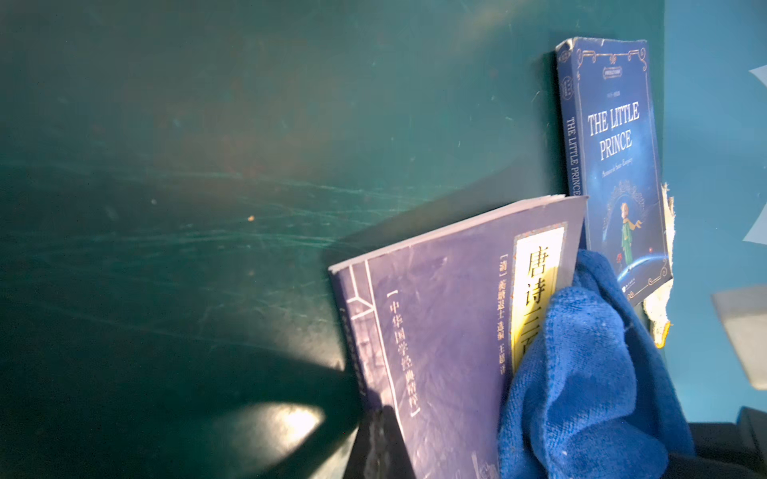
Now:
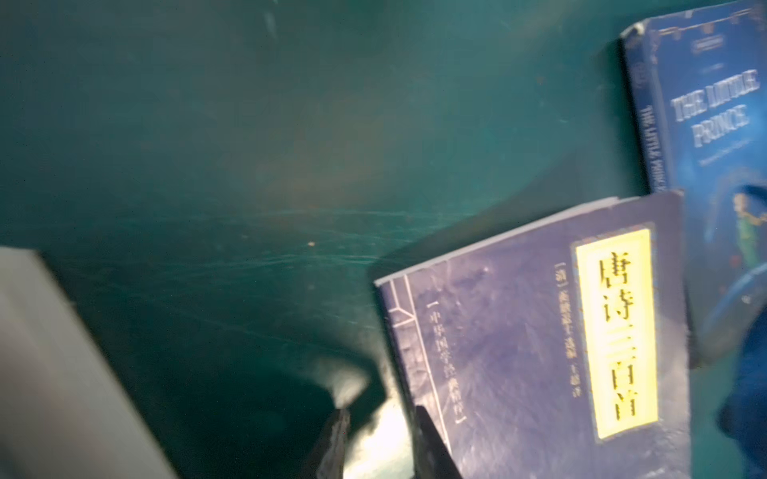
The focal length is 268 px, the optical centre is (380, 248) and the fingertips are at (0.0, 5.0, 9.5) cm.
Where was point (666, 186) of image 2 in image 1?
[580, 191]
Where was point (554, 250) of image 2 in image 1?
[502, 242]
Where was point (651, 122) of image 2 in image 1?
[573, 132]
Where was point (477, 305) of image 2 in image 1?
[433, 294]
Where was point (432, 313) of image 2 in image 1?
[391, 303]
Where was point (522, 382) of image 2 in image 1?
[466, 366]
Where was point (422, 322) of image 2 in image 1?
[381, 313]
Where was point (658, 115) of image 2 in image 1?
[578, 127]
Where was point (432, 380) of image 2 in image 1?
[389, 374]
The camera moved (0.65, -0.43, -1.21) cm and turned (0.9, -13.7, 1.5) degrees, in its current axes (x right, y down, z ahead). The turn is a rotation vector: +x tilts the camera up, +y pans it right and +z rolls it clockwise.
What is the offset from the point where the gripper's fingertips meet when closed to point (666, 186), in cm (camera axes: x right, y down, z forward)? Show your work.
In image 1: (580, 191)
Lens distortion: small
Without the rotation = (580, 191) rotated by (-0.9, 13.7, -1.5) degrees = (701, 174)
Shift in x = 701 - 666 = 35 px
Pixels from centre = 701 - 380 = 321 px
Depth = (focal length * move right - pixels from centre * move ahead) / shift = (268 * 0.65 - 321 * (-1.21)) / 35 = (174.2 - (-388.41)) / 35 = 562.61 / 35 = 16.1 cm
Right of the camera ≈ 17.2 cm
Down from the camera ≈ -3.5 cm
Offset = (right, down, depth) - fingertips = (17.2, -3.5, 16.1) - (0.0, 5.0, 9.5) = (17.2, -8.5, 6.6) cm
Would the fingertips close on that exact spot? no
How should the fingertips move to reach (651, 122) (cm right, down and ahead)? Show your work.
In image 1: (573, 132)
Lens distortion: small
Without the rotation = (573, 132) rotated by (-0.9, 13.7, -1.5) degrees = (687, 102)
Shift in x = 687 - 651 = 36 px
Pixels from centre = 687 - 380 = 307 px
Depth = (focal length * move right - pixels from centre * move ahead) / shift = (268 * 0.65 - 307 * (-1.21)) / 36 = (174.2 - (-371.47)) / 36 = 545.67 / 36 = 15.2 cm
Right of the camera ≈ 15.4 cm
Down from the camera ≈ -6.7 cm
Offset = (right, down, depth) - fingertips = (15.4, -6.7, 15.2) - (0.0, 5.0, 9.5) = (15.4, -11.7, 5.7) cm
Would the fingertips close on that exact spot? no
